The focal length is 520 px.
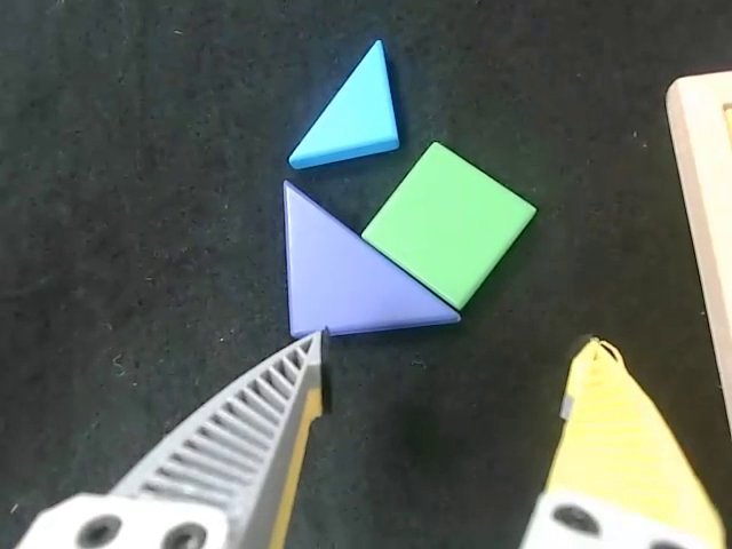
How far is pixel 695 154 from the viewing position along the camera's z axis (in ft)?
0.450

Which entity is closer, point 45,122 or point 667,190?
point 667,190

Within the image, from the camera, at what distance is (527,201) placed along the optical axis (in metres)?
0.149

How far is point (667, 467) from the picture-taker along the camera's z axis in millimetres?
86

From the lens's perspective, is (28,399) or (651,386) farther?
(28,399)

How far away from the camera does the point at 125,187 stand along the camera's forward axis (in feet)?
0.567

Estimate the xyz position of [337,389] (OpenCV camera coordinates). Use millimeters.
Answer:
(-4, 34, 146)

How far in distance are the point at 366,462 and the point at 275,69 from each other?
0.415 ft

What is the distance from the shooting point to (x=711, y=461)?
0.416 feet

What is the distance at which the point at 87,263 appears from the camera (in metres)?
0.168

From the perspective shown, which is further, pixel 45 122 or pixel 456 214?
pixel 45 122

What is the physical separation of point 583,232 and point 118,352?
141 mm

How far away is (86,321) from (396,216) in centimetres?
10.2

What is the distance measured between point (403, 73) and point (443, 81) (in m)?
0.013

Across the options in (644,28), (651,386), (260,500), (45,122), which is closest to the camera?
(260,500)

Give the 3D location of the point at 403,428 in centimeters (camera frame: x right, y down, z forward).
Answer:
(1.3, 4.3, 14.0)

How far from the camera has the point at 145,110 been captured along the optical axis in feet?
0.585

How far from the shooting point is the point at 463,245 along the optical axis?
0.454ft

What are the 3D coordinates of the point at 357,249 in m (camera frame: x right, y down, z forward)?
(0.001, -0.005, 0.143)

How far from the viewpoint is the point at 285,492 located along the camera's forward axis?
0.094 meters

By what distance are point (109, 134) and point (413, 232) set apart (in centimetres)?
11.2

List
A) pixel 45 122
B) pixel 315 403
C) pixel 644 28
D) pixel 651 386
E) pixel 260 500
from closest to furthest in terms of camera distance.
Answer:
pixel 260 500, pixel 315 403, pixel 651 386, pixel 644 28, pixel 45 122

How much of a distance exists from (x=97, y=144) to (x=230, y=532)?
0.149 m
